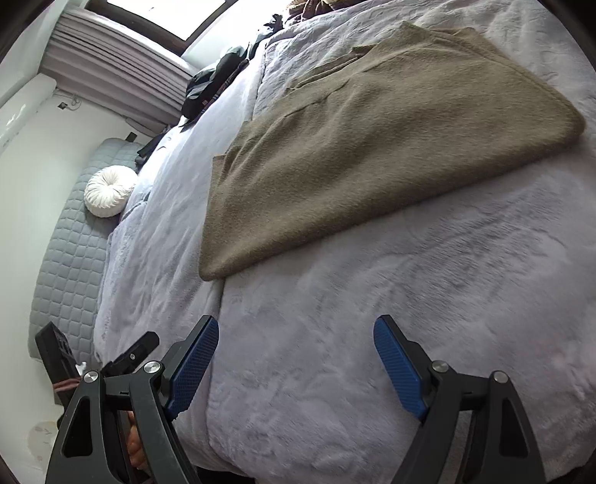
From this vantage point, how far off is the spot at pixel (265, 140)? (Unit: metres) approximately 0.280 m
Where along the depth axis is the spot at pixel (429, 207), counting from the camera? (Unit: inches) approximately 5.3 in
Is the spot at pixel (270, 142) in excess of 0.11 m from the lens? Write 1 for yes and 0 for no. 1
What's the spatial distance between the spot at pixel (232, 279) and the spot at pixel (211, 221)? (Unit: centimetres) approximately 9.7 cm
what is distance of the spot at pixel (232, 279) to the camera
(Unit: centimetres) approximately 24.0 cm
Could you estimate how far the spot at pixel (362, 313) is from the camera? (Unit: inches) approximately 5.5 in
